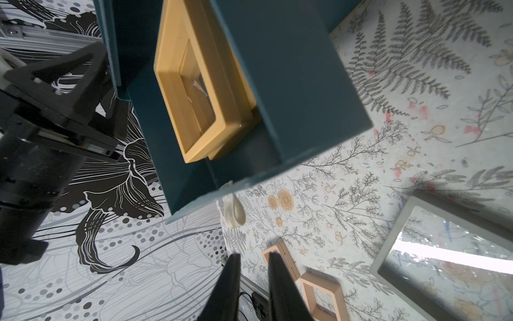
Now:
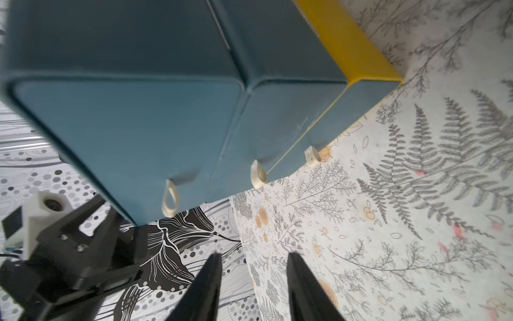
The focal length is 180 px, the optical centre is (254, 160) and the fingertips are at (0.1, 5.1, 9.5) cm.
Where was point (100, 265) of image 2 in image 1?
[82, 114]
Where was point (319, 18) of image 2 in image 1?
out of view
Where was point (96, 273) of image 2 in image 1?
[78, 119]
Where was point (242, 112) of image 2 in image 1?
out of view
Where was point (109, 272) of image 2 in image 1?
[90, 128]
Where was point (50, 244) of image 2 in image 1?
[22, 84]
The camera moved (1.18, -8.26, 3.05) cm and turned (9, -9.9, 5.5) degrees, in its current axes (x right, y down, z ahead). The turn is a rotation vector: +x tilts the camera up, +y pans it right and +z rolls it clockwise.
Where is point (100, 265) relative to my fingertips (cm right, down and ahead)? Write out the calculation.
Same point in image 1: (82, 114)
Lens distortion: small, but non-square pixels can throw off triangulation
Estimated depth ≈ 15.8 cm
Right of the camera ≈ -13.6 cm
Down from the camera ≈ 8.7 cm
Offset = (right, down, depth) - fingertips = (-13.6, 8.7, 15.8) - (0.1, 5.1, 9.5) = (-13.7, 3.6, 6.3) cm
Between the fingers? no
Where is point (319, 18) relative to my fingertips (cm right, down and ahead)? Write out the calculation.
Same point in image 1: out of view, so can't triangulate
Estimated depth ≈ 13.9 cm
Right of the camera ≈ 5.1 cm
Down from the camera ≈ -10.2 cm
Offset = (right, down, depth) - fingertips = (5.1, -10.2, 13.9) - (0.1, 5.1, 9.5) = (5.0, -15.3, 4.4) cm
Between the fingers? no
